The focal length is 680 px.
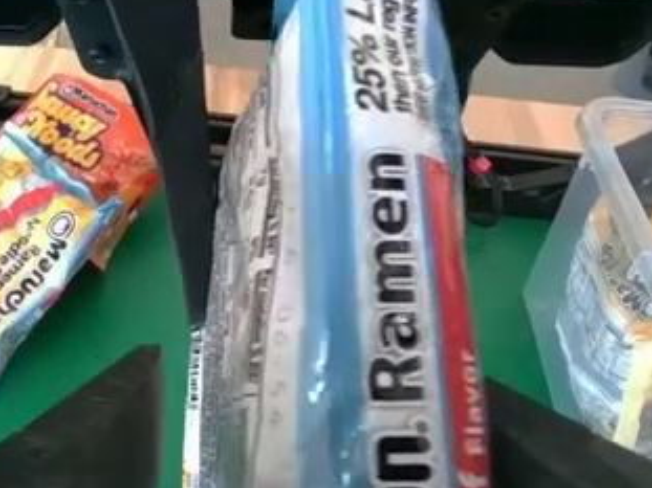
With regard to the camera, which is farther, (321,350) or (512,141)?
(512,141)

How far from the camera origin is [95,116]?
479 mm

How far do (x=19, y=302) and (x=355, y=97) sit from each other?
35.8cm

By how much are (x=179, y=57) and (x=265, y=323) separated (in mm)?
72

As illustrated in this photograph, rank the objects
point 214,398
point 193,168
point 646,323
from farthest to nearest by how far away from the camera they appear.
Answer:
point 646,323 > point 193,168 > point 214,398

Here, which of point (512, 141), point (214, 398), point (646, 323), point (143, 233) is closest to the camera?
point (214, 398)

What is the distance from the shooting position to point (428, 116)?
0.263 ft

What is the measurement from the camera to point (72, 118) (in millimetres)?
476

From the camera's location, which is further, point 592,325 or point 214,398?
point 592,325

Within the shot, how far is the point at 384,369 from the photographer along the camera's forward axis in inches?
2.72

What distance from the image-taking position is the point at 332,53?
8.1cm

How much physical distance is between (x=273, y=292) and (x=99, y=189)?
391 mm

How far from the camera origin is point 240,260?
0.09 metres

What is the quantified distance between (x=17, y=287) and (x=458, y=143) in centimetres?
36.2

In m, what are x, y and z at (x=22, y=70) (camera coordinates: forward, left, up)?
(0.580, 0.274, 0.158)

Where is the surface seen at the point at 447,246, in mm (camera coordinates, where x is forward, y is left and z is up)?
(74, -12, 0)

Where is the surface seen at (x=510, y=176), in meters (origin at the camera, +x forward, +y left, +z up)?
(0.581, -0.146, 0.054)

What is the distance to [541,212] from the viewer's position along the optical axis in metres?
0.57

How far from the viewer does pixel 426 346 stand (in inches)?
2.77

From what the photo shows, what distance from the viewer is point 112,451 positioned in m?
0.07

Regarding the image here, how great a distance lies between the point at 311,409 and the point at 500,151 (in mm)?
570

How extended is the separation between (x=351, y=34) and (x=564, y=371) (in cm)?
40.1

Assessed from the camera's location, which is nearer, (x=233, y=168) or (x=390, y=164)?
(x=390, y=164)
